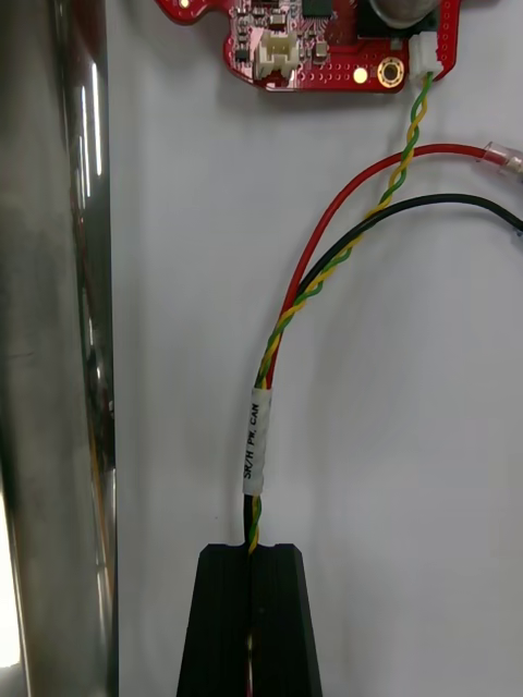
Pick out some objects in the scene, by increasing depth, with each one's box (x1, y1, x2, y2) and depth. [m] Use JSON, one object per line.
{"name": "red circuit board", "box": [157, 0, 461, 93], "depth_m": 0.092}
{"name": "shiny metal tube", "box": [0, 0, 118, 697], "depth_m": 0.112}

